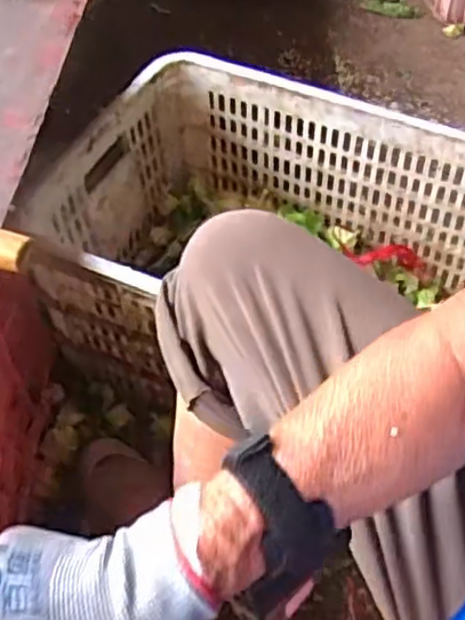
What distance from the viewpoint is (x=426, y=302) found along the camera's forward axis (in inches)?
39.90

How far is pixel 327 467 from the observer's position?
0.378 metres

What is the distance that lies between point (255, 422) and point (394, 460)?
0.183m

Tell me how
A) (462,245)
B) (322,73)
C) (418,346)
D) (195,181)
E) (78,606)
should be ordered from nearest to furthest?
(78,606), (418,346), (462,245), (195,181), (322,73)

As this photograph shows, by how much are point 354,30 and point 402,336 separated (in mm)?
1155

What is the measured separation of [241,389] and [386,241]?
529mm

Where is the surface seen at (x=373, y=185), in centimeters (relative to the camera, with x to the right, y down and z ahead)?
(18.5, -16.2, 94.4)

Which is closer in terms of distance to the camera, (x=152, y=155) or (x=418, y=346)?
(x=418, y=346)

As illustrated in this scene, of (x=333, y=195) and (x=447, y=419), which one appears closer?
(x=447, y=419)

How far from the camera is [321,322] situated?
20.72 inches

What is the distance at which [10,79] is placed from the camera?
797mm

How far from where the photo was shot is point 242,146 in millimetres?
1010

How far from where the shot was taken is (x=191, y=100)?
3.164ft

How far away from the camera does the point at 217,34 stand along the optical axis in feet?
4.789

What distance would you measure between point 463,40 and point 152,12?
24.98 inches

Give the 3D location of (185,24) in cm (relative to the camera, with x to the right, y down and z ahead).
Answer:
(-9.9, -58.6, 146.2)

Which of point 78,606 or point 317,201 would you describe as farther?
point 317,201

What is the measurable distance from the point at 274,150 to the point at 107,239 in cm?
25.0

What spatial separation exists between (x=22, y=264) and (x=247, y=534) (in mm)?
371

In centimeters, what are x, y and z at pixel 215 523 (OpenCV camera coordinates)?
(-0.7, 9.6, 36.3)

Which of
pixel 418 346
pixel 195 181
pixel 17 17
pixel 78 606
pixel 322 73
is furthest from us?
pixel 322 73

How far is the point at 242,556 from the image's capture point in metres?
0.363

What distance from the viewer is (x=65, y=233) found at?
2.871 ft
